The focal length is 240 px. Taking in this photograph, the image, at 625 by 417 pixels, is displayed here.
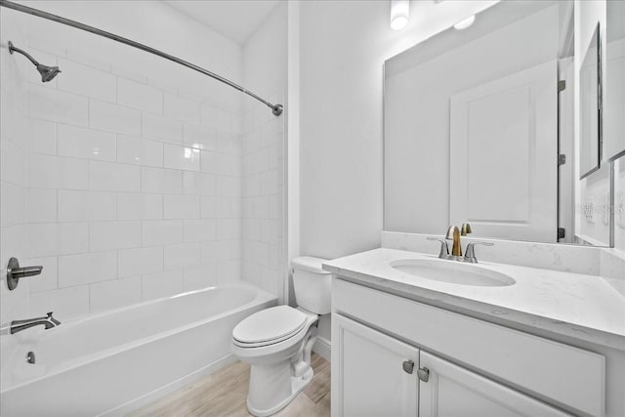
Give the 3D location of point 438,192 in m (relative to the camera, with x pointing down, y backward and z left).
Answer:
(-0.08, -1.19, -0.62)

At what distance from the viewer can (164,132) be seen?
6.35 ft

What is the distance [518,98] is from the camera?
0.96m

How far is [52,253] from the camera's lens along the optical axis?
58.9 inches

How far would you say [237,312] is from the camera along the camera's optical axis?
1673 millimetres

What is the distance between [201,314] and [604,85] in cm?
253

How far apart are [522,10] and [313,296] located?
5.56 ft

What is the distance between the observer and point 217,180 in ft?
7.31

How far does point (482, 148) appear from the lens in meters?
1.05

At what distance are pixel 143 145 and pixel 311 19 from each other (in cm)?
160

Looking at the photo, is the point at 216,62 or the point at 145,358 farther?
the point at 216,62

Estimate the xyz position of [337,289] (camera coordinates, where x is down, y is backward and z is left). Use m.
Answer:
(0.33, -0.98, -0.10)

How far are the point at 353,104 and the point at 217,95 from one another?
137cm

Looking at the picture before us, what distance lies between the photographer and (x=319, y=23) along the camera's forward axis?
1.77 meters

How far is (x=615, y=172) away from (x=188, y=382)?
2.13 m

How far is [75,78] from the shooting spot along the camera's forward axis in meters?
1.58

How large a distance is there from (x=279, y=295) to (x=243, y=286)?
0.44 meters

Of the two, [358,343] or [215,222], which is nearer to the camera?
[358,343]

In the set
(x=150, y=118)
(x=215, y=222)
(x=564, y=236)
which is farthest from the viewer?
(x=215, y=222)

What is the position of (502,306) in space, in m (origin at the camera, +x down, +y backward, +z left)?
(0.23, -0.56, -0.44)

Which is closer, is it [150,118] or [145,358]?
[145,358]

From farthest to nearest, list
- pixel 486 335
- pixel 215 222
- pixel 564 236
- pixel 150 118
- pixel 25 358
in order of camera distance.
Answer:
pixel 215 222 → pixel 150 118 → pixel 25 358 → pixel 564 236 → pixel 486 335

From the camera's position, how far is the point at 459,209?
3.68ft
